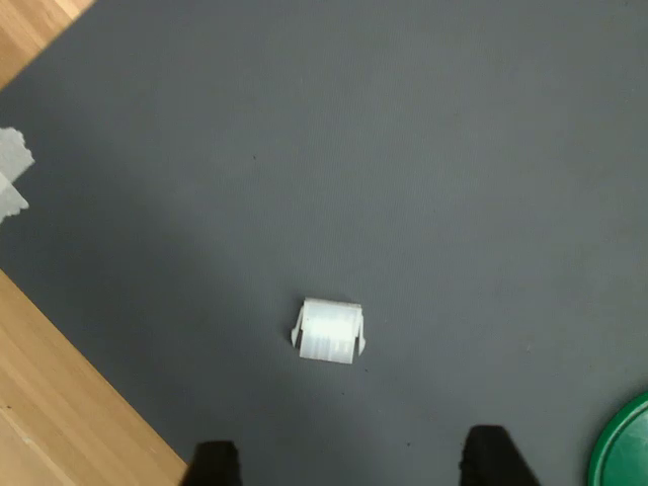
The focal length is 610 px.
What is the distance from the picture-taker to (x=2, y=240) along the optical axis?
0.27 meters

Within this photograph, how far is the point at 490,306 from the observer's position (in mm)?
271

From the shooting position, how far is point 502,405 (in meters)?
0.27

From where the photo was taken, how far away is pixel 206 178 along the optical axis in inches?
10.43

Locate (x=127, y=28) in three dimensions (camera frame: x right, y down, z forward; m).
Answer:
(-0.083, -0.090, 0.260)

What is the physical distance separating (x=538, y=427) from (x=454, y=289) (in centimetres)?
7.3

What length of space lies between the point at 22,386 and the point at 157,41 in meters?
0.16

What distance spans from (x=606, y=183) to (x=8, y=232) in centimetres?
25.8

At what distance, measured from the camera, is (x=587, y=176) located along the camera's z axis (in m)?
0.27

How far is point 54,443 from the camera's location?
0.896 ft

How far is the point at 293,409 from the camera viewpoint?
27.3 centimetres

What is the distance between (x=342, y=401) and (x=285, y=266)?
0.07 metres

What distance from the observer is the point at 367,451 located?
10.84 inches

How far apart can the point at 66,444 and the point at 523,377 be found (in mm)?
204

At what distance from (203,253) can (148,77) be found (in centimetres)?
7.8

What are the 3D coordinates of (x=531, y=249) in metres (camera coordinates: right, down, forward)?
(0.090, 0.002, 0.269)

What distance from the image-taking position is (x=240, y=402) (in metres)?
0.27

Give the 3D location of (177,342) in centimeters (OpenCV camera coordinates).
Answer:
(-6.5, 4.3, 27.1)
